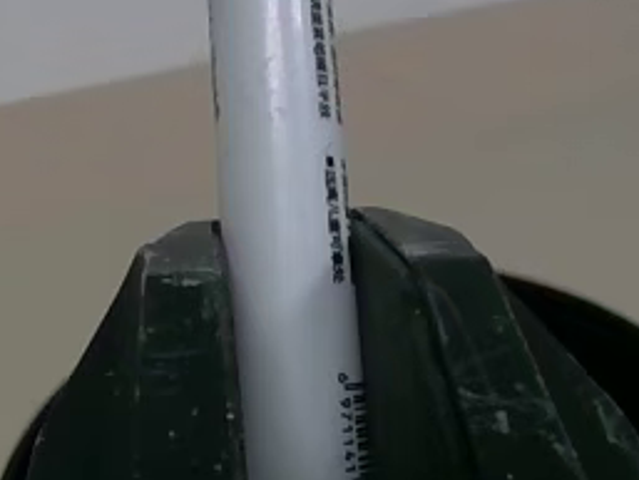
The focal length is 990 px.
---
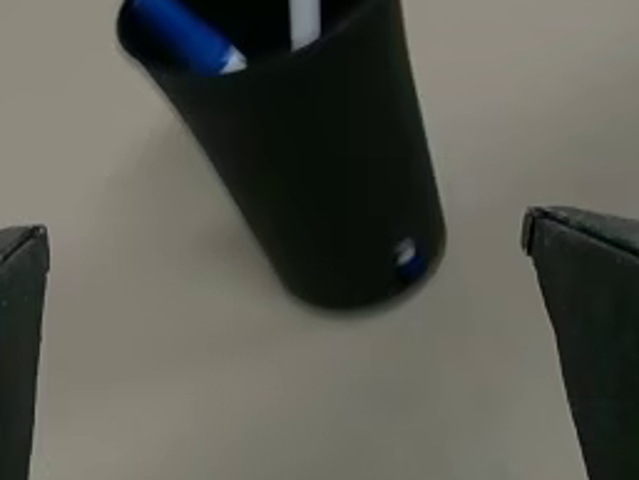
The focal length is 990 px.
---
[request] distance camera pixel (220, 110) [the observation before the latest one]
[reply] 3.9 inches
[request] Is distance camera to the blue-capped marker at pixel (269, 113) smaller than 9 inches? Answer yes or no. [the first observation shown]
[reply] yes
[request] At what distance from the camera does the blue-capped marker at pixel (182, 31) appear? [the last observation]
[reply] 10.4 inches
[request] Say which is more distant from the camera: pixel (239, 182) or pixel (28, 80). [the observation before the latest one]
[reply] pixel (28, 80)
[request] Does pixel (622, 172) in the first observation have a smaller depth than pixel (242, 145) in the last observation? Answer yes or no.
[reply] no
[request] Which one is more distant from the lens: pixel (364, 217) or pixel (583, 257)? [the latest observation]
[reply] pixel (364, 217)
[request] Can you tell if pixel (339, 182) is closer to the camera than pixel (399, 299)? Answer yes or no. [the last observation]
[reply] yes
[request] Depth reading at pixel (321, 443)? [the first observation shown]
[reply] 3.4 inches
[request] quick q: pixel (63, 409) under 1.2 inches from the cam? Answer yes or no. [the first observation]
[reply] no
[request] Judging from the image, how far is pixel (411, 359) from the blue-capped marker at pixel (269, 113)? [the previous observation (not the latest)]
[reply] 1.2 inches
